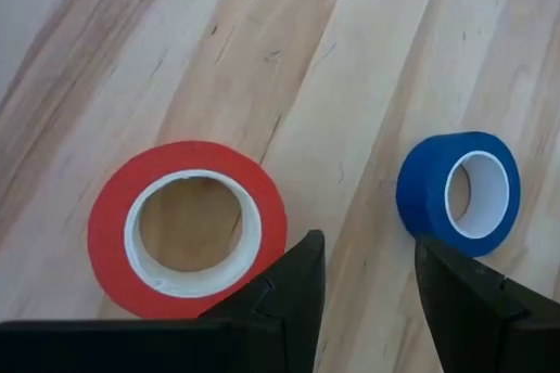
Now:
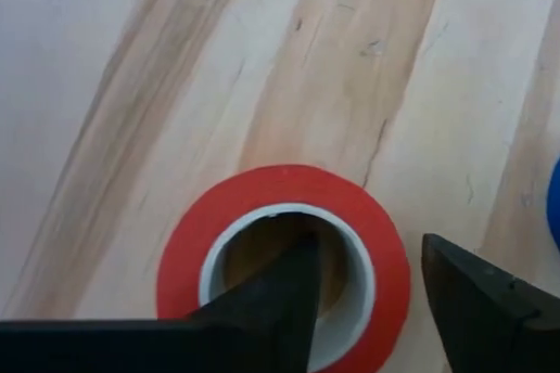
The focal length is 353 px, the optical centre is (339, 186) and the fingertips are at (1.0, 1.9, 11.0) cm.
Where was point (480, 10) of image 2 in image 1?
[360, 38]
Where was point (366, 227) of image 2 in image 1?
[259, 194]
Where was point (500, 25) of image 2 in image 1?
[374, 52]
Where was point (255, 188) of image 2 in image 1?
[171, 158]
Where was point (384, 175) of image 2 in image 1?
[277, 156]
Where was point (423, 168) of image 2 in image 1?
[307, 154]
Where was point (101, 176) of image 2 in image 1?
[24, 138]
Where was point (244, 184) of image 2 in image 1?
[162, 155]
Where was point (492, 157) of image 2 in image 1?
[359, 151]
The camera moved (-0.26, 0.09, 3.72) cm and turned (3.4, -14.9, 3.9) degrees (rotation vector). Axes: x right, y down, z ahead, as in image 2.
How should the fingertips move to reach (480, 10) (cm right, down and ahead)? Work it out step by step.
Same point in image 1: (360, 38)
Lens distortion: small
Without the rotation = (360, 38) rotated by (-3.4, 14.9, -3.9) degrees = (444, 52)
Shift in y = 52 - 10 = 42 px
Pixels from centre = 52 - 186 = -134 px
Depth = (focal length * move down - pixels from centre * move ahead) / shift = (353 * 0.09 - (-134) * 3.72) / 42 = (31.77 - (-498.48)) / 42 = 530.25 / 42 = 12.6 cm
Right of the camera = (x - centre x) * depth / focal length = (480 - 339) * 12.6 / 353 = 5.0 cm
Down from the camera = (y - centre y) * depth / focal length = (10 - 186) * 12.6 / 353 = -6.3 cm
From the fingertips = (right, down, depth) - fingertips = (5.0, -6.3, 12.6) - (1.0, 1.9, 11.0) = (4.0, -8.2, 1.6) cm
Between the fingers? no
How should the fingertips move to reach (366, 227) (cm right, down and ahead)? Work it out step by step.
Same point in image 1: (259, 194)
Lens distortion: small, but the point shifts too little to triangulate reliably
Depth by eye: about 10.4 cm
Right of the camera = (x - centre x) * depth / focal length = (366 - 339) * 10.4 / 353 = 0.8 cm
Down from the camera = (y - centre y) * depth / focal length = (227 - 186) * 10.4 / 353 = 1.2 cm
From the fingertips = (right, down, depth) - fingertips = (0.8, 1.2, 10.4) - (1.0, 1.9, 11.0) = (-0.2, -0.7, -0.6) cm
Between the fingers? yes
